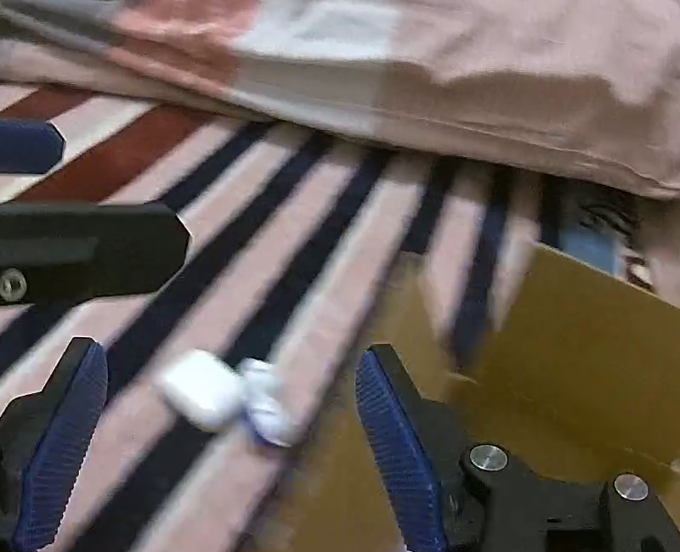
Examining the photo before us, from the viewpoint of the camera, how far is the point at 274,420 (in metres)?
0.29

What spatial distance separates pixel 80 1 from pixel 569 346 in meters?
0.62

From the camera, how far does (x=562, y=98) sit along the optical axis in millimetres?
457

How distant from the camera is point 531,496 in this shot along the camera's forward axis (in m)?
0.08

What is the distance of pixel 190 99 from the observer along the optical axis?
0.55 metres

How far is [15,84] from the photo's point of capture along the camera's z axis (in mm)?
534

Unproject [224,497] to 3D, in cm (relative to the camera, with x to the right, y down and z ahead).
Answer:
(-5.9, 12.6, 27.2)

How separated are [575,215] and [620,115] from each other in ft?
0.44

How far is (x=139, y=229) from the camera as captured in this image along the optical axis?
0.10 metres

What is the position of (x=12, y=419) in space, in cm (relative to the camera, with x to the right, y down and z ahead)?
(-5.6, 2.7, 7.7)

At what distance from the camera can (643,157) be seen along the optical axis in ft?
1.49

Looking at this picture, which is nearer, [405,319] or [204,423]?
[405,319]

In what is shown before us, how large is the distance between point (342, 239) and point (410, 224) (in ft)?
0.25

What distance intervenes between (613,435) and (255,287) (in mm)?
272

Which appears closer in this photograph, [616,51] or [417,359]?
[417,359]

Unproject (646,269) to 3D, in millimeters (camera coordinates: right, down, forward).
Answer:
(332, 3, 492)

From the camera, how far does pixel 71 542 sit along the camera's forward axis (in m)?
0.23

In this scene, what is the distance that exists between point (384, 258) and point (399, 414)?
1.150ft

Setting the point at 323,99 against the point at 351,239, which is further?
the point at 323,99

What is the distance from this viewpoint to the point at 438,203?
1.709 ft

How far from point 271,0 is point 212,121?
0.15 metres

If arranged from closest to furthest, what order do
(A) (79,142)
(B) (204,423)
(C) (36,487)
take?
(C) (36,487)
(B) (204,423)
(A) (79,142)

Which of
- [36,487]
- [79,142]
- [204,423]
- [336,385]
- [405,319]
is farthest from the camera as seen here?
[79,142]
